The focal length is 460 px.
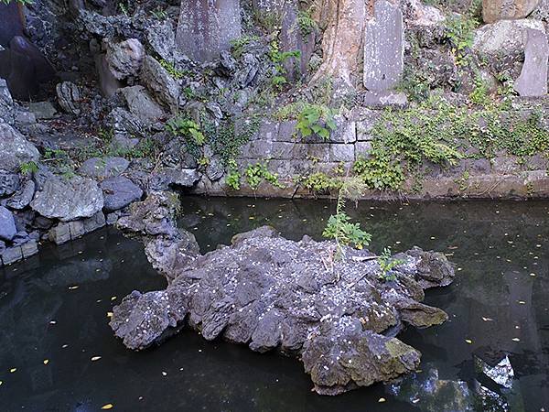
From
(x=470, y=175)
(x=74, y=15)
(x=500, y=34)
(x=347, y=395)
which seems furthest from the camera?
(x=74, y=15)

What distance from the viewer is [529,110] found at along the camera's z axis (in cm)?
919

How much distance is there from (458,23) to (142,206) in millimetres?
9186

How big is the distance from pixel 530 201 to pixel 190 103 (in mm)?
7122

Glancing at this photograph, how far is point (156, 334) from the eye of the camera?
174 inches

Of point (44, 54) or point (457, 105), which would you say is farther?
point (44, 54)

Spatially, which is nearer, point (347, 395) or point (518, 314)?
point (347, 395)

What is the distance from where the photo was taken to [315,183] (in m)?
9.28

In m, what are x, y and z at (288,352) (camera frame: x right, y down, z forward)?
(0.13, 1.35, 4.24)

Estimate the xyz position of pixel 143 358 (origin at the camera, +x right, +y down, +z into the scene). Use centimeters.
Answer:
(-122, 142, 430)

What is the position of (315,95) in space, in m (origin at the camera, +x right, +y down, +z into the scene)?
(0.92, -2.50, 10.48)

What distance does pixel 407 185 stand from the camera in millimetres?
9094

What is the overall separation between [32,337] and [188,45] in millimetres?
8563

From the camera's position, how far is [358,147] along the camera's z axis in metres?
9.42

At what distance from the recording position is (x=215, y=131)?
9.85m

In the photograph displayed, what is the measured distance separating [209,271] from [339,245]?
142 cm

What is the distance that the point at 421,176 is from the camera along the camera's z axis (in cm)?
909

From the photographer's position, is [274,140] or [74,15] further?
[74,15]

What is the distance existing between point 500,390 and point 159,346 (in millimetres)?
3022

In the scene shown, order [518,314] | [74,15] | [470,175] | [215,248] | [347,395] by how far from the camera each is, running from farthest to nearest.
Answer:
[74,15] → [470,175] → [215,248] → [518,314] → [347,395]

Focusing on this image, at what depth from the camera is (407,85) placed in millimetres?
10008

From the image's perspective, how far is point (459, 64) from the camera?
10625 millimetres

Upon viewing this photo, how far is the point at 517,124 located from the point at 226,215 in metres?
5.92
